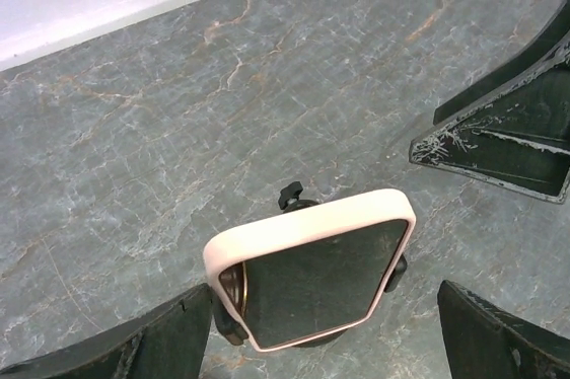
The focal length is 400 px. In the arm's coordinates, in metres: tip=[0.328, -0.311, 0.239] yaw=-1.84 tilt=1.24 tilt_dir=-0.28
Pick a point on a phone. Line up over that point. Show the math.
Phone: at (309, 267)
Going straight down, the gripper lands at: (322, 321)
Gap right in the image ≈ -0.007 m
Gap up in the image ≈ 0.009 m
Image right, in the arm's axes = (cos(yaw), sin(yaw)) = (cos(-1.84), sin(-1.84)) = (-0.266, -0.964)
Image up, in the arm's axes = (-sin(yaw), cos(yaw)) = (0.964, -0.266)
Move = gap right × image right + gap up × image up = -0.007 × (-0.266, -0.964) + 0.009 × (0.964, -0.266) = (0.011, 0.004) m
Goal = tip + move = (0.328, -0.311) + (0.011, 0.004) = (0.339, -0.307) m
Distance to move = √(0.011² + 0.004²) = 0.012 m
Lined up already (within 0.02 m)? 0.012 < 0.02, so yes
